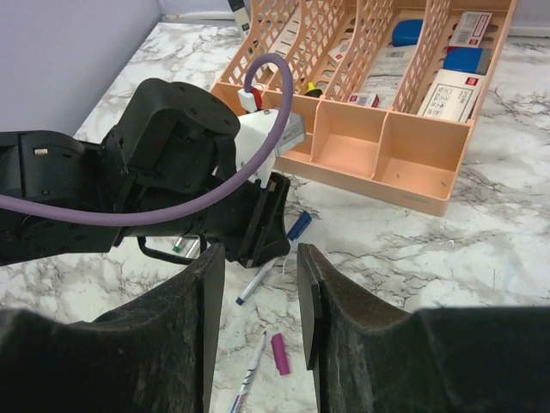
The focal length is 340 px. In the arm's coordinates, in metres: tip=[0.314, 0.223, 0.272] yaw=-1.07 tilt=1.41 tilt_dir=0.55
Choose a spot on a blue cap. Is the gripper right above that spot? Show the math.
Blue cap: pixel (301, 224)
Spot straight below the gripper: (342, 337)
Error right in the image: about -0.035 m
Error up in the image: about 0.134 m
Image right, in the arm's axes = (cos(yaw), sin(yaw)) = (cos(-1.07), sin(-1.07)) = (0.480, -0.877)
Image up, in the arm's axes = (-sin(yaw), cos(yaw)) = (0.877, 0.480)
Move = error right * image right + error up * image up = -0.035 * (0.480, -0.877) + 0.134 * (0.877, 0.480) = (0.101, 0.095) m
Target = tip + move = (0.314, 0.223) + (0.101, 0.095) = (0.415, 0.318) m
Distance to move = sqrt(0.101^2 + 0.095^2) = 0.139 m
Lined up (within 0.02 m)? 0.139 >= 0.02, so no
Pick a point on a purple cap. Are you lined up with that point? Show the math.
Purple cap: pixel (278, 344)
Spot straight below the gripper: (342, 337)
Error right in the image: about -0.070 m
Error up in the image: about -0.004 m
Image right, in the arm's axes = (cos(yaw), sin(yaw)) = (cos(-1.07), sin(-1.07)) = (0.480, -0.877)
Image up, in the arm's axes = (-sin(yaw), cos(yaw)) = (0.877, 0.480)
Move = error right * image right + error up * image up = -0.070 * (0.480, -0.877) + (-0.004) * (0.877, 0.480) = (-0.037, 0.059) m
Target = tip + move = (0.314, 0.223) + (-0.037, 0.059) = (0.277, 0.282) m
Distance to move = sqrt((-0.037)^2 + 0.059^2) = 0.070 m
Lined up (within 0.02 m)? 0.070 >= 0.02, so no
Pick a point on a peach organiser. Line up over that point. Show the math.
Peach organiser: pixel (394, 155)
Spot straight below the gripper: (342, 337)
Error right in the image: about 0.090 m
Error up in the image: about 0.207 m
Image right, in the arm's axes = (cos(yaw), sin(yaw)) = (cos(-1.07), sin(-1.07)) = (0.480, -0.877)
Image up, in the arm's axes = (-sin(yaw), cos(yaw)) = (0.877, 0.480)
Move = error right * image right + error up * image up = 0.090 * (0.480, -0.877) + 0.207 * (0.877, 0.480) = (0.225, 0.020) m
Target = tip + move = (0.314, 0.223) + (0.225, 0.020) = (0.539, 0.243) m
Distance to move = sqrt(0.225^2 + 0.020^2) = 0.226 m
Already lined up (within 0.02 m)? 0.226 >= 0.02, so no
